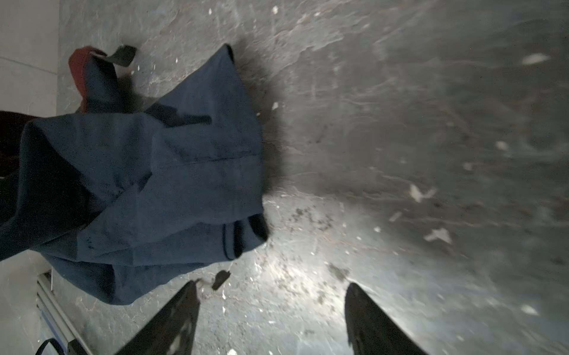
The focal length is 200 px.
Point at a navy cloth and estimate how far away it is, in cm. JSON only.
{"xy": [131, 195], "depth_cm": 19.6}
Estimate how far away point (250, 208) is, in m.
0.146
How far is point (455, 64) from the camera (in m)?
0.106
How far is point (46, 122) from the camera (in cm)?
20.5
